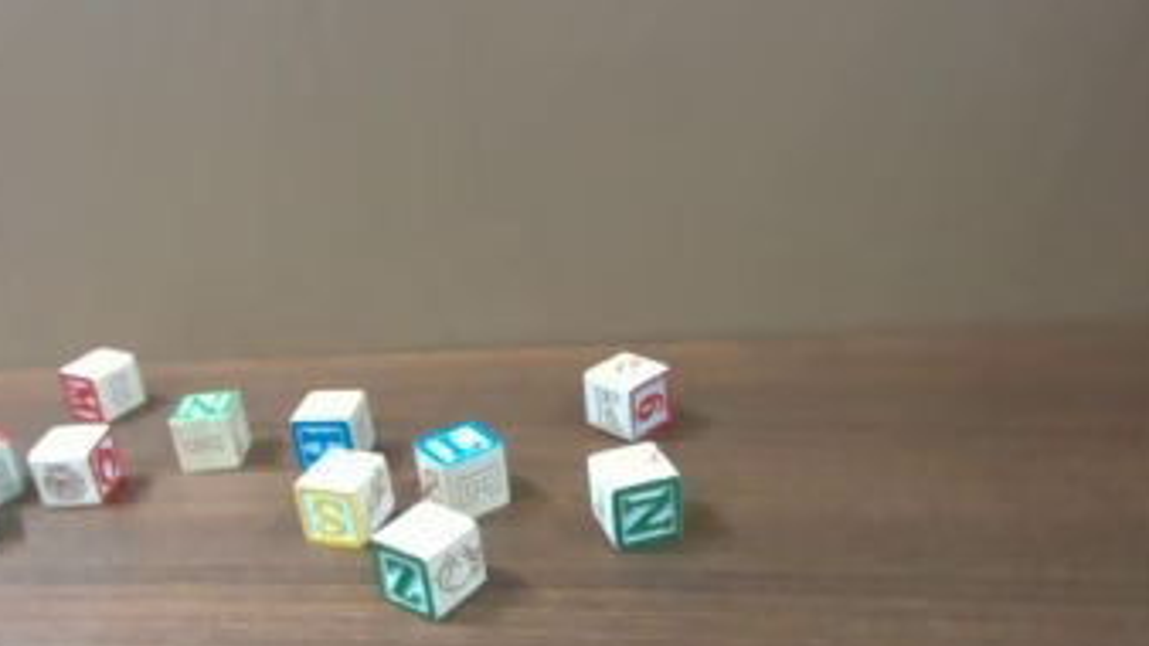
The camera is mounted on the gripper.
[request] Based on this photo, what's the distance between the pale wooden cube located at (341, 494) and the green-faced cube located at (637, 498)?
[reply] That's roughly 12.3 cm.
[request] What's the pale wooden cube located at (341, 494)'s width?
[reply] Best guess: 4.1 cm.
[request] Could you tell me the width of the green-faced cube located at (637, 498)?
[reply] About 3.7 cm across.
